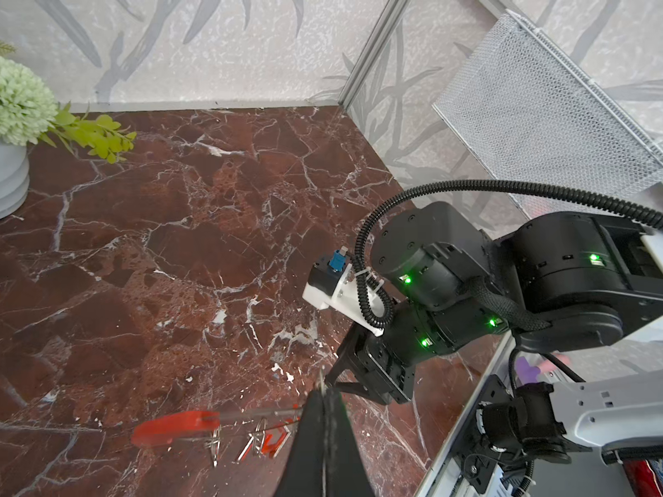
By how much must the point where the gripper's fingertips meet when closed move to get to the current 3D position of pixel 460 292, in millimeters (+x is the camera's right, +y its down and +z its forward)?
(101, -19, 120)

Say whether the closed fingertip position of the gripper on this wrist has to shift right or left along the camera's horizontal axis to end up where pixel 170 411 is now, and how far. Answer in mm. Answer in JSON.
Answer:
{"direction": "left", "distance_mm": 177}

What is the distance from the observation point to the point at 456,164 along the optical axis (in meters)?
0.713

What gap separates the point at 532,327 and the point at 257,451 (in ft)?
1.036

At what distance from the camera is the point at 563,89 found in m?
0.520

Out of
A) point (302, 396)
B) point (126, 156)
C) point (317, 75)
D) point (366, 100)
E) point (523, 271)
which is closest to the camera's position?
point (523, 271)

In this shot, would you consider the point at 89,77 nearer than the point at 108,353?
No

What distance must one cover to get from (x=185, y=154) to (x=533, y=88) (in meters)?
0.668

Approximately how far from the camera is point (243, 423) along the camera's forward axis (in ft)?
1.100

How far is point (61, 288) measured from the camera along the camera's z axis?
31.1 centimetres

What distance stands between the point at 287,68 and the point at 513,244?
62.6cm

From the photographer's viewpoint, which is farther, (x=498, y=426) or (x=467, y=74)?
(x=467, y=74)

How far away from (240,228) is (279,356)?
202mm

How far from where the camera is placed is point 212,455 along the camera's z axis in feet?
1.008

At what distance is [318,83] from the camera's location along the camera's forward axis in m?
0.751

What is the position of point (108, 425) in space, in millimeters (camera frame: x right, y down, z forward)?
(-227, 169, 279)

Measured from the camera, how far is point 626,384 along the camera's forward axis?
33.1 centimetres

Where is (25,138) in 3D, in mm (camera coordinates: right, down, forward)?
(-276, -93, 243)

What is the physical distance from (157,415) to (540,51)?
79.9 cm

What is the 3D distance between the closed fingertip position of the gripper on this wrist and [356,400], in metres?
0.362

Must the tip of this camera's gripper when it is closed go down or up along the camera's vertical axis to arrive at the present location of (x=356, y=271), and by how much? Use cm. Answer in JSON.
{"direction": "up", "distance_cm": 2.9}

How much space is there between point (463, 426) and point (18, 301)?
0.636 m

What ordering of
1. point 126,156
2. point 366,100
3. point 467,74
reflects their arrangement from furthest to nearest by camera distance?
1. point 366,100
2. point 467,74
3. point 126,156

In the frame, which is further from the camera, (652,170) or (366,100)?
(366,100)

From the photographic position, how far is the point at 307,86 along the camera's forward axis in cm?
73.5

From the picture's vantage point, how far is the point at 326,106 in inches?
30.19

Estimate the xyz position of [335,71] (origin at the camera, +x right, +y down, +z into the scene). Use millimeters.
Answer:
(11, -448, 752)
